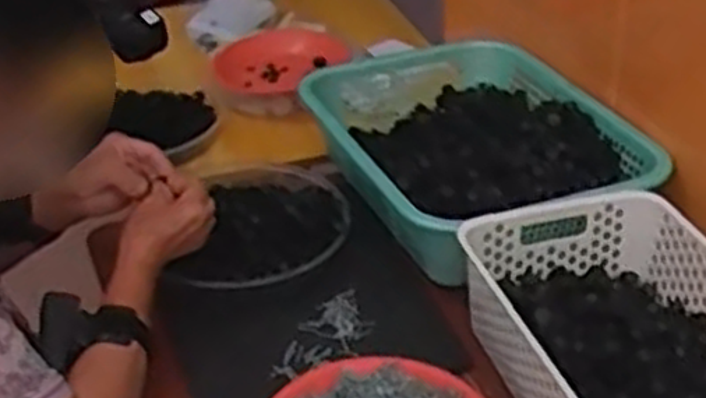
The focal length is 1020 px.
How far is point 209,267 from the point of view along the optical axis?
983 mm

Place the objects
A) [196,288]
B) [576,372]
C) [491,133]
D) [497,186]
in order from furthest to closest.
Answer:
1. [491,133]
2. [497,186]
3. [196,288]
4. [576,372]

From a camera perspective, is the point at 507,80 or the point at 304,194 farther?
the point at 507,80

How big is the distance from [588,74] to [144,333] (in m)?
0.613

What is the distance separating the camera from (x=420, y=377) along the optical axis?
876 mm

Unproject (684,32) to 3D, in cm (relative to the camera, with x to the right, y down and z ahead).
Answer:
(36.3, -18.2, 112.8)

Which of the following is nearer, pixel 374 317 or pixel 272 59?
pixel 374 317

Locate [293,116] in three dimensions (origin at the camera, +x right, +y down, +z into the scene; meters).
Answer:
(-0.086, -0.119, 1.480)

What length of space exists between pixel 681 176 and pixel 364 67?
1.376 ft

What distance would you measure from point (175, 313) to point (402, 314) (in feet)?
0.708

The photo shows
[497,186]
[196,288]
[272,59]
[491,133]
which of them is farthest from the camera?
[272,59]

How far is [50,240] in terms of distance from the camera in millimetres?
1083

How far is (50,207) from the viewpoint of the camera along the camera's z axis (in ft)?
3.387

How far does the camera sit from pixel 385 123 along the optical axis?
133.9 cm

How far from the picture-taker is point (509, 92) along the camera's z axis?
132.0 cm

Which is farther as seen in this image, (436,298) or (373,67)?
(373,67)

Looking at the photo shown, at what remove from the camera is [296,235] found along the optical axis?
40.77 inches

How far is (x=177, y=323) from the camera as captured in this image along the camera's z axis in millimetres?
938

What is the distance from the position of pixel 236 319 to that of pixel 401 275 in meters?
0.170

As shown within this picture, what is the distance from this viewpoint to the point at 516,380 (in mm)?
851

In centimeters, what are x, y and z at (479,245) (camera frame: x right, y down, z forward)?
(11.7, 4.3, 94.6)

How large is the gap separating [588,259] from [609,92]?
11.40 inches

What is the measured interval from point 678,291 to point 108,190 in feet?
1.885
